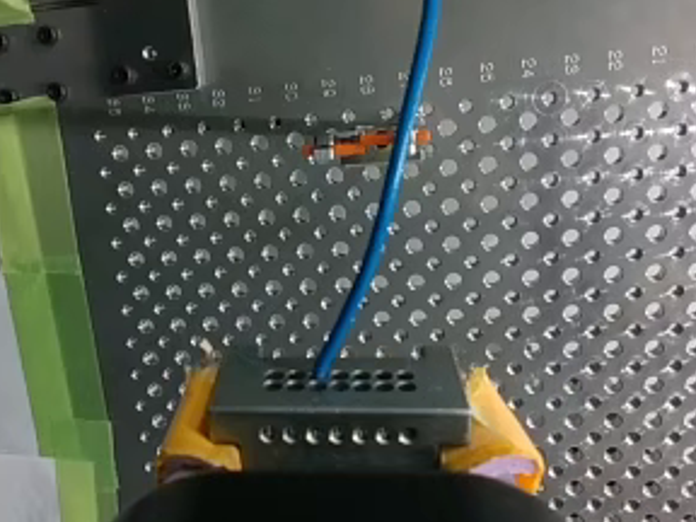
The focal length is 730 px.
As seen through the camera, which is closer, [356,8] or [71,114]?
[356,8]

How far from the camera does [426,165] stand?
0.38 m

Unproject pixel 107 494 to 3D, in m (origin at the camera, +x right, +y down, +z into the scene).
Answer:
(-0.152, 0.147, 0.452)

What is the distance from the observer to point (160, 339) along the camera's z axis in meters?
0.43

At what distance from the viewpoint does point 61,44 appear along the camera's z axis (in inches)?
15.68

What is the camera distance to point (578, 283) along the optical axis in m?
0.38

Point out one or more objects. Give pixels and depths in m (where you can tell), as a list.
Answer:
- orange-tipped clip (368,146)
- blue cable (383,209)
- perforated table (660,281): 0.376 m
- grey connector (341,395)

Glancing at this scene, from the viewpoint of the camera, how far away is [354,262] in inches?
15.70

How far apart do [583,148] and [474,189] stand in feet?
0.18

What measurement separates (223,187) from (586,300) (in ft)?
0.67

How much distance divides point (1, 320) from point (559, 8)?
1.179ft

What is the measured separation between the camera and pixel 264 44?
38.2cm

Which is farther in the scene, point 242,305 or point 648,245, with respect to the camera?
point 242,305

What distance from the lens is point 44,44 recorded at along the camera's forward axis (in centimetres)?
40.0

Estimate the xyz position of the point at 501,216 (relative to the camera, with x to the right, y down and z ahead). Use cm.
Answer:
(8.0, -2.3, 38.1)

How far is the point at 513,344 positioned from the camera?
39.3cm

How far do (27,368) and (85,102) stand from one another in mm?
167

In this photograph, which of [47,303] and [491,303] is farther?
[47,303]
